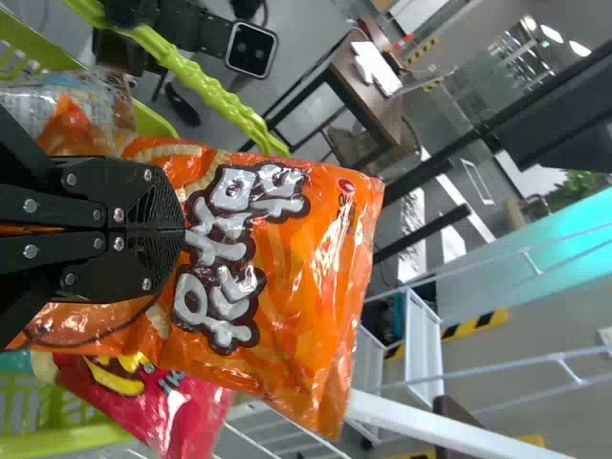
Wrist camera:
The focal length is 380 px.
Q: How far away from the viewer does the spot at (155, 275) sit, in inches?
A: 5.7 in.
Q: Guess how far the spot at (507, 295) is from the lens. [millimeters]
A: 1806 mm.
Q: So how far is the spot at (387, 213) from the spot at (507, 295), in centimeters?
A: 166.3 cm.
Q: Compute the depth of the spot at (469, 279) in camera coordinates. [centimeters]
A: 202.6 cm.
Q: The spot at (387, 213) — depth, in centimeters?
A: 338.7 cm.
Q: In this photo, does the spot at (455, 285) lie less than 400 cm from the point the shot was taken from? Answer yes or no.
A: Yes.
